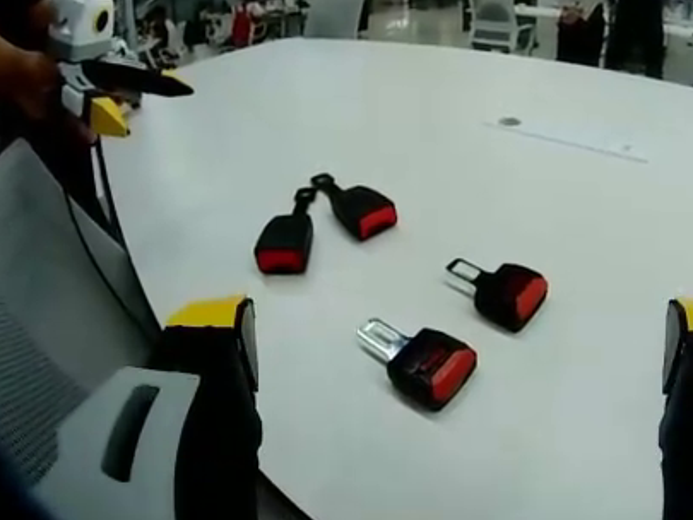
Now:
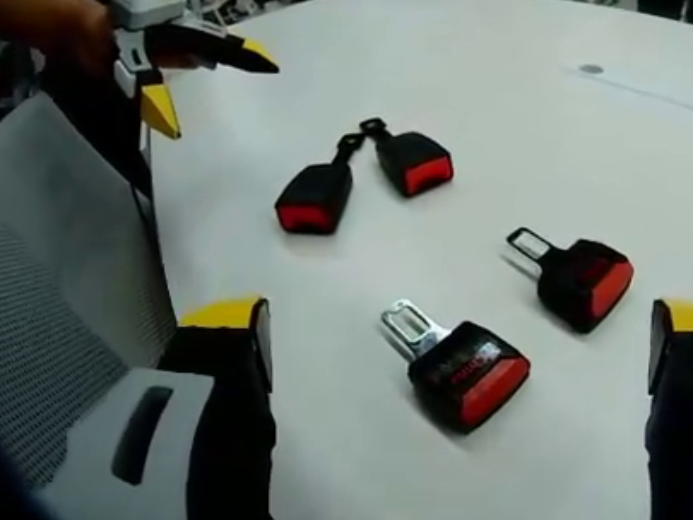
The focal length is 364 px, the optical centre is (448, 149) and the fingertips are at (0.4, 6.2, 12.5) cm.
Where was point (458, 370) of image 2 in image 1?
[425, 361]
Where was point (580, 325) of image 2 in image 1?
[511, 326]
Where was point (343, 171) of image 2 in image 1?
[304, 221]
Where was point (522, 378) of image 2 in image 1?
[473, 366]
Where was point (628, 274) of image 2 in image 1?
[544, 287]
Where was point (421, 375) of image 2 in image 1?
[396, 369]
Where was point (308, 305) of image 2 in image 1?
[293, 330]
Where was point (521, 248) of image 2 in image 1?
[458, 274]
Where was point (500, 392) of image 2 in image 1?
[459, 376]
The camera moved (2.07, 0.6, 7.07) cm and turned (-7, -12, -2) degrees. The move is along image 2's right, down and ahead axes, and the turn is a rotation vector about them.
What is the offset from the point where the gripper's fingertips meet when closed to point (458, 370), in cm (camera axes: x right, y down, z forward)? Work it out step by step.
Same point in image 1: (425, 361)
Lens distortion: large, but it has little effect on this depth
With the camera's turn undone = (425, 361) rotated by (7, 12, 2) degrees = (495, 307)
Disparity in y = 307 - 370 = -63 px
Pixels from centre = 307 - 149 = 158 px
Depth = (focal length * move down - pixels from centre * move ahead) / disparity = (364 * 0.6 - 158 * 7.07) / (-63) = (218.4 - 1117.06) / (-63) = -898.66 / (-63) = 14.3 cm
Right of the camera ≈ 0.5 cm
Down from the camera ≈ 10.1 cm
From the fingertips = (right, down, depth) - fingertips = (0.5, 10.1, 14.3) - (0.4, 6.2, 12.5) = (0.1, 3.9, 1.8) cm
Would the fingertips close on that exact spot? no
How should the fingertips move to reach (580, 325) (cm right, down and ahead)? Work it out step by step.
Same point in image 1: (511, 326)
Lens distortion: large, but it has little effect on this depth
With the camera's turn undone = (511, 326) rotated by (7, 12, 2) degrees = (583, 285)
Disparity in y = 285 - 325 = -40 px
Pixels from centre = 285 - 149 = 136 px
Depth = (focal length * move down - pixels from centre * move ahead) / disparity = (364 * 0.6 - 136 * 7.07) / (-40) = (218.4 - 961.52) / (-40) = -743.12 / (-40) = 18.6 cm
Right of the camera ≈ 7.8 cm
Down from the camera ≈ 10.4 cm
From the fingertips = (right, down, depth) - fingertips = (7.8, 10.4, 18.6) - (0.4, 6.2, 12.5) = (7.4, 4.2, 6.1) cm
Would the fingertips close on that exact spot? no
